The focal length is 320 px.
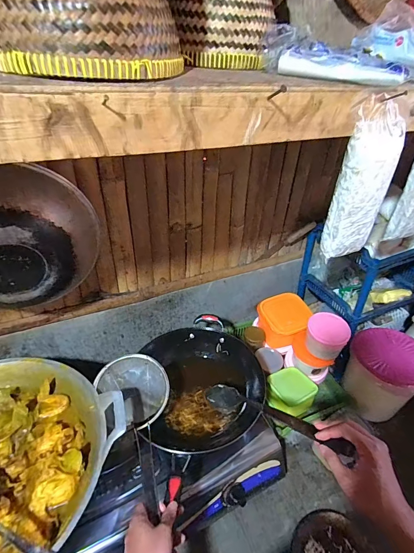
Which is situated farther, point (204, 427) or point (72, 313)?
point (72, 313)

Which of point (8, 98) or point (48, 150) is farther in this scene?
point (48, 150)

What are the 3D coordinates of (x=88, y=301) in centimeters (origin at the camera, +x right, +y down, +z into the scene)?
(-28.2, 6.2, 80.6)

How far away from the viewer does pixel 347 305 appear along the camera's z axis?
894 mm

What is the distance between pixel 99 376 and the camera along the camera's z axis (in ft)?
2.25

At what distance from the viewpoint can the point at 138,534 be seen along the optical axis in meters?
0.46

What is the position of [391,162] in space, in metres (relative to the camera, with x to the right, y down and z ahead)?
(0.270, -0.166, 0.446)

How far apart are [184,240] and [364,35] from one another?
1.745ft

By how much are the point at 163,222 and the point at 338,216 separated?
41.4 cm

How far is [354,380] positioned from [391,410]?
4.52 inches

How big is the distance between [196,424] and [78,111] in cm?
65.2

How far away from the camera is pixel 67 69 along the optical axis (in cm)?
27.8

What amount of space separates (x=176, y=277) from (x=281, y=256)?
0.34 m

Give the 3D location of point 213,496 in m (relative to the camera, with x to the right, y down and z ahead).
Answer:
(0.017, 0.465, 0.670)

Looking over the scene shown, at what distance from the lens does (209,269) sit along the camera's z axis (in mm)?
905

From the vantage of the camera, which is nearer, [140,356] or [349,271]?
[140,356]

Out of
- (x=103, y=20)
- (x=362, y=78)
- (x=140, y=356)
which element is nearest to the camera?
(x=103, y=20)

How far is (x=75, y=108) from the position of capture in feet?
0.96

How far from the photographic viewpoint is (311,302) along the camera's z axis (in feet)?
3.92

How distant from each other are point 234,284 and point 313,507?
0.60 m

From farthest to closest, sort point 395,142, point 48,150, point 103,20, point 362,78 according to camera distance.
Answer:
point 395,142 → point 362,78 → point 48,150 → point 103,20

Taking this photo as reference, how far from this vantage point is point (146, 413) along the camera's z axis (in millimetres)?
659

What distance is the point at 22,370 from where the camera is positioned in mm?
744
